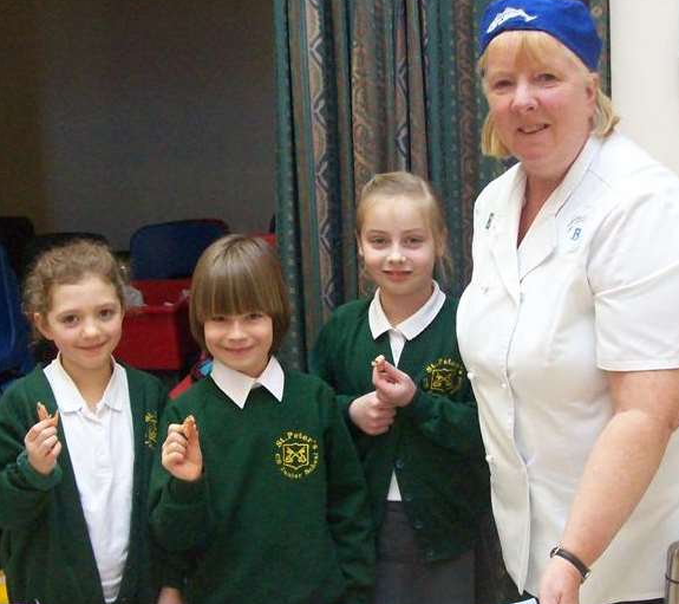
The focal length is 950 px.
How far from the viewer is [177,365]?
312cm

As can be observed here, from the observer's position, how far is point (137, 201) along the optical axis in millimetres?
5754

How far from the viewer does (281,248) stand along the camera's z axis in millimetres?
2164

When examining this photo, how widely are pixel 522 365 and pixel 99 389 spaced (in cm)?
77

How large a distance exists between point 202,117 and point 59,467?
428cm

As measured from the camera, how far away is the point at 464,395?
1715mm

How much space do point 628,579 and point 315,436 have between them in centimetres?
55

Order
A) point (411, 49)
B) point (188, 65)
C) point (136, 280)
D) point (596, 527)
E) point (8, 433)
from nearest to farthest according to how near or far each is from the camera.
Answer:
point (596, 527) → point (8, 433) → point (411, 49) → point (136, 280) → point (188, 65)

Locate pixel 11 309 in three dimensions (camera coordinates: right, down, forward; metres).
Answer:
(-1.07, 0.02, 3.11)

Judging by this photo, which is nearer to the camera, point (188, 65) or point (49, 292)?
point (49, 292)

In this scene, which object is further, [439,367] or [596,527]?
[439,367]

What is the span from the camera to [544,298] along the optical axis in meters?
1.30

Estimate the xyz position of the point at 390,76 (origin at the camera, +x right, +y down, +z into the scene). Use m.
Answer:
(0.11, -0.49, 2.06)

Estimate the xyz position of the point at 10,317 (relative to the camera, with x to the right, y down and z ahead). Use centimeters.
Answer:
(-107, 5, 310)

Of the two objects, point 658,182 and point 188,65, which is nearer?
point 658,182

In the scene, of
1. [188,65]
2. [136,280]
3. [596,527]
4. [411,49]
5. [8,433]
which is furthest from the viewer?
[188,65]

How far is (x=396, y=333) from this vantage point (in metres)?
1.73

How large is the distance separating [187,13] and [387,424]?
441 centimetres

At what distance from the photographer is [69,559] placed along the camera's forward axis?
5.17ft

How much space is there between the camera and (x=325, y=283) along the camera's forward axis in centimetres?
213

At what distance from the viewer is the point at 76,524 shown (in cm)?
158

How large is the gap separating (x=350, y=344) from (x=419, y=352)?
0.14m

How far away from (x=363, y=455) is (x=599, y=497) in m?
0.66
